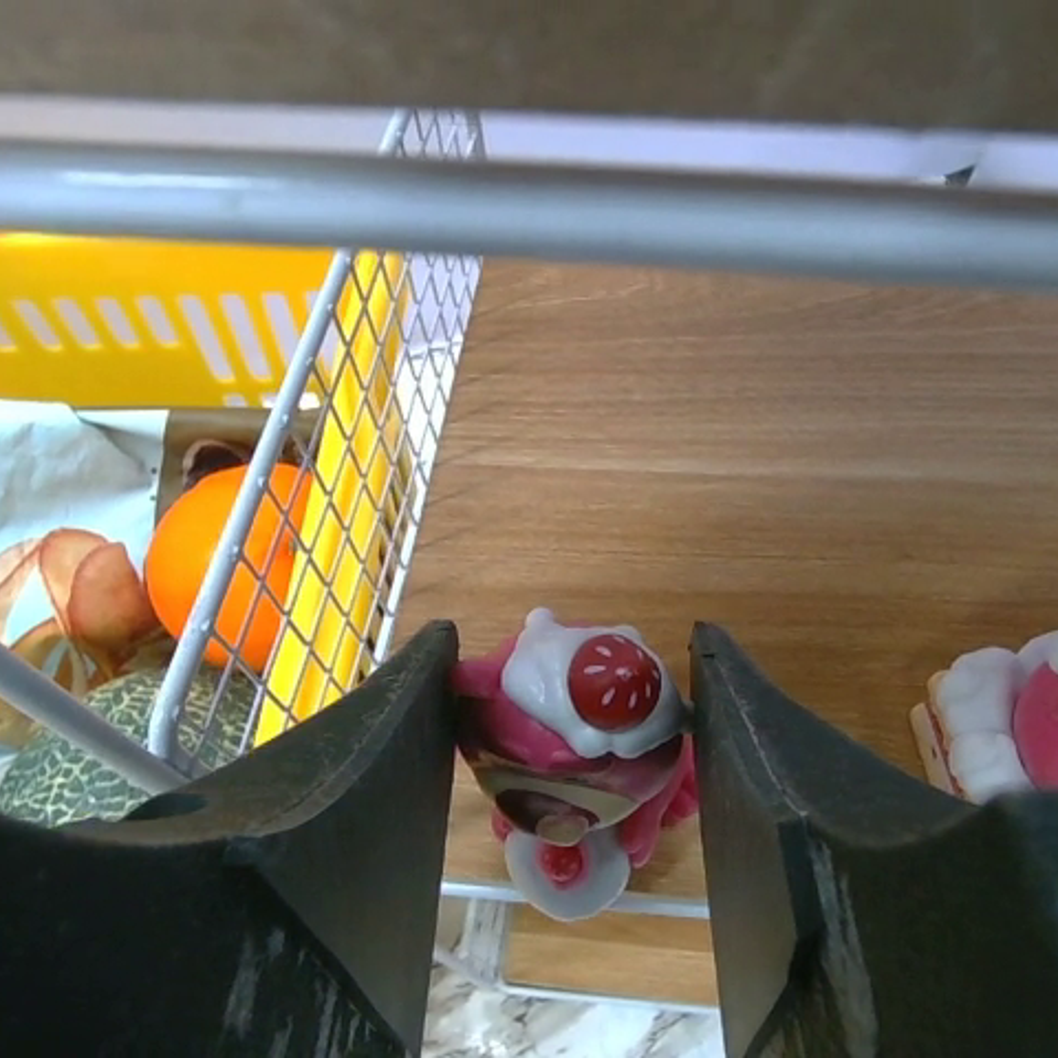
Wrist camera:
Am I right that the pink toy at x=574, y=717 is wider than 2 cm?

yes

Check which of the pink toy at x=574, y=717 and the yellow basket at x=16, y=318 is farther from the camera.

yellow basket

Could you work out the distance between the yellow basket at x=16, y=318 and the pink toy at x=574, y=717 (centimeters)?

31.1

